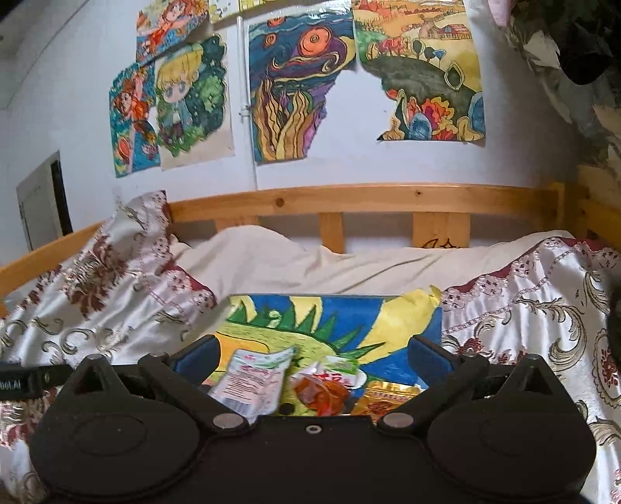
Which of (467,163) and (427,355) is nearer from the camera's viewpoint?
(427,355)

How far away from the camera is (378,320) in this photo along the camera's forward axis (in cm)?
42.2

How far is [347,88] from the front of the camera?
1.757 ft

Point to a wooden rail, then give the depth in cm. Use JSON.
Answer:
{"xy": [369, 198], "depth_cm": 55.0}

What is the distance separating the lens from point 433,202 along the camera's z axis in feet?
1.69

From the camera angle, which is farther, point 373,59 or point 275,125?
point 275,125

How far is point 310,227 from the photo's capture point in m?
0.62

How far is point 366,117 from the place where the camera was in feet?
1.81

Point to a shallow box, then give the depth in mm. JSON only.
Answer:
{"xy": [388, 314], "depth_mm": 420}

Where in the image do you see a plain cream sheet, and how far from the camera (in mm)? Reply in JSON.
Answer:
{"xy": [311, 264], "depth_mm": 572}

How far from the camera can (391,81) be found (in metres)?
0.50

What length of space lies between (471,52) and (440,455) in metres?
0.69

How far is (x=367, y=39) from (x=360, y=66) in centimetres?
7.0

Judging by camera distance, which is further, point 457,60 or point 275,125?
point 275,125

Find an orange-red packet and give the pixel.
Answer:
(324,390)

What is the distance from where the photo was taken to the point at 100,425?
0.04 metres

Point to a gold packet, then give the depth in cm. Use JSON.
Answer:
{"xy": [388, 399], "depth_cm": 28.9}

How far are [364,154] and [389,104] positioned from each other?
12.7 centimetres

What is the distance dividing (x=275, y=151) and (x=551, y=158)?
2.111 ft

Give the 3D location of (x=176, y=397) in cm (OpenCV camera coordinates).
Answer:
(-3.5, 3.3, 6.2)

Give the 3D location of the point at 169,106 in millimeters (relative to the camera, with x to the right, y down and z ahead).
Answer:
(-408, -456, 650)

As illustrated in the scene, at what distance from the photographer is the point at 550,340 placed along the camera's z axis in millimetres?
257
